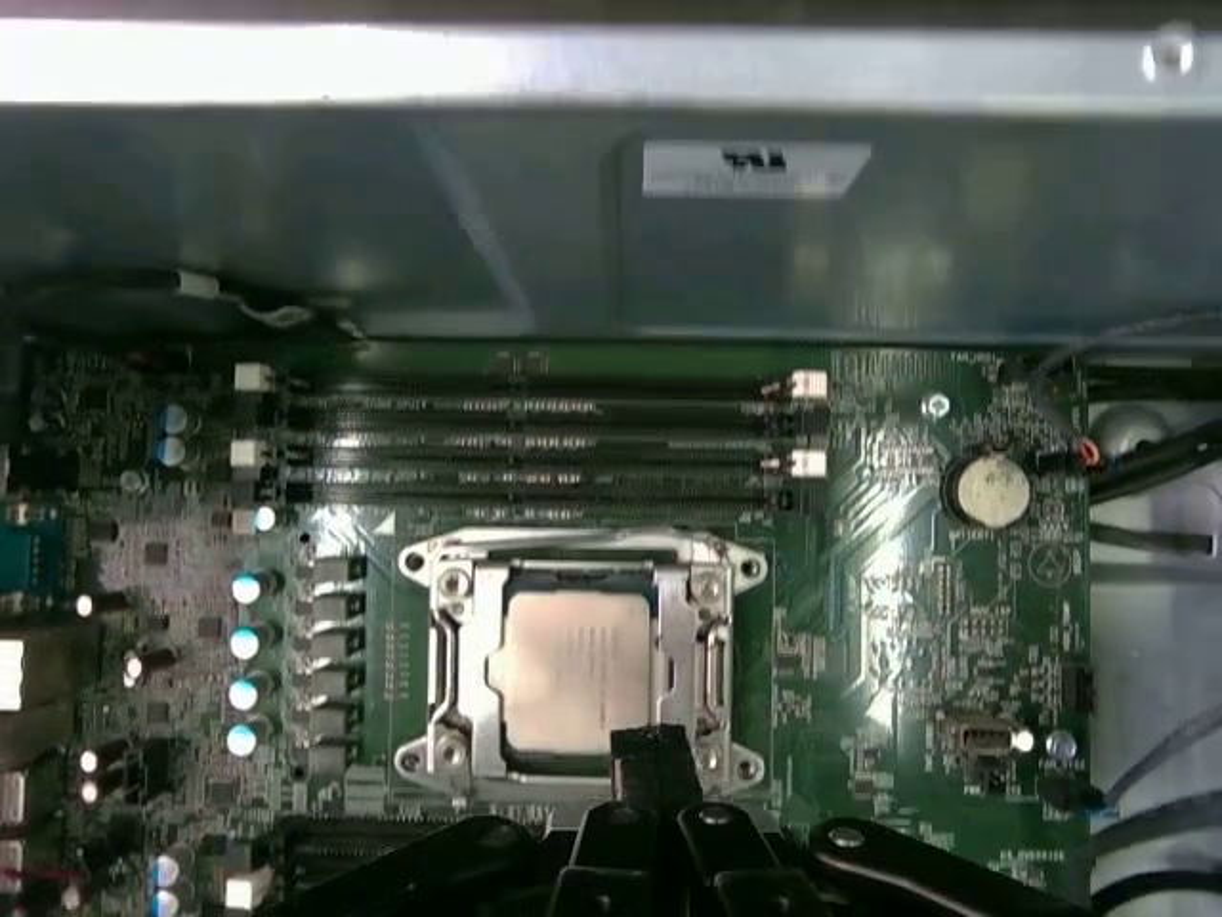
From the camera's view, is it untrue that the coin cell battery at pixel (988, 490) is not to the left of the socket? no
If you swept your eyes up from the bottom edge of the picture, which of the coin cell battery at pixel (988, 490) or the socket would you come to first? the socket
If you edit the photo so the coin cell battery at pixel (988, 490) and the socket trade places, would the coin cell battery at pixel (988, 490) then be on the left or right of the socket? left
